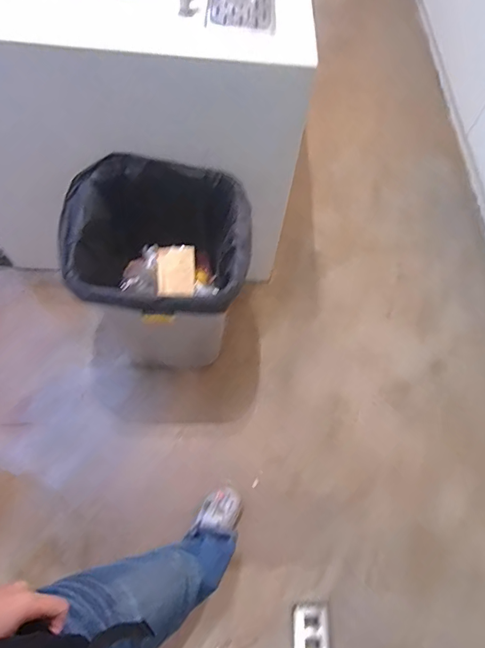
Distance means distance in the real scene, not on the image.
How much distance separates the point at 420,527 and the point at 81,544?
36.01 inches

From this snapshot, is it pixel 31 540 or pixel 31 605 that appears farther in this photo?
pixel 31 540

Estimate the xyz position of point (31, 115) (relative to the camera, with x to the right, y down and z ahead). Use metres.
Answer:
(-0.599, -0.589, 1.213)

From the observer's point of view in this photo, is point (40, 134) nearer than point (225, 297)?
No

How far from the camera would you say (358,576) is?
3.707 feet

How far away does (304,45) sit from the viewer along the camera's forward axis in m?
0.907

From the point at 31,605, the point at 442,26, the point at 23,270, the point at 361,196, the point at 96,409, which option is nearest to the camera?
the point at 31,605

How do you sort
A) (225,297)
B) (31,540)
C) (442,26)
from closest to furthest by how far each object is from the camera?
1. (225,297)
2. (31,540)
3. (442,26)

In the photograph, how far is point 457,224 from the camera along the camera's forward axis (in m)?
1.644

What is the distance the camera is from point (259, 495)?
1.204m

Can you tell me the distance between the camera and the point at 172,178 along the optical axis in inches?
42.81

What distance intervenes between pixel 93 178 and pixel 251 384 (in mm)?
746

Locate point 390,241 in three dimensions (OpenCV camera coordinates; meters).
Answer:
(0.553, -0.308, 1.600)

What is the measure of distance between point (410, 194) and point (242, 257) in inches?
39.97

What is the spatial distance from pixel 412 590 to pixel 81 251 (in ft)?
3.984

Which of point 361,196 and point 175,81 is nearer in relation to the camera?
point 175,81

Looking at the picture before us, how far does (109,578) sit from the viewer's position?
588mm

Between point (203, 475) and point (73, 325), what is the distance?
2.024 feet

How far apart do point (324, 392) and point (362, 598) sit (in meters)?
0.554

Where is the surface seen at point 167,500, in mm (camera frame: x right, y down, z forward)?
(-209, 492, 1197)

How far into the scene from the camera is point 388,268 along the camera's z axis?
154.7cm

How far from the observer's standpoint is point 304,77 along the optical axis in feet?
3.079

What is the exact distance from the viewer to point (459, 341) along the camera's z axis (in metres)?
1.402
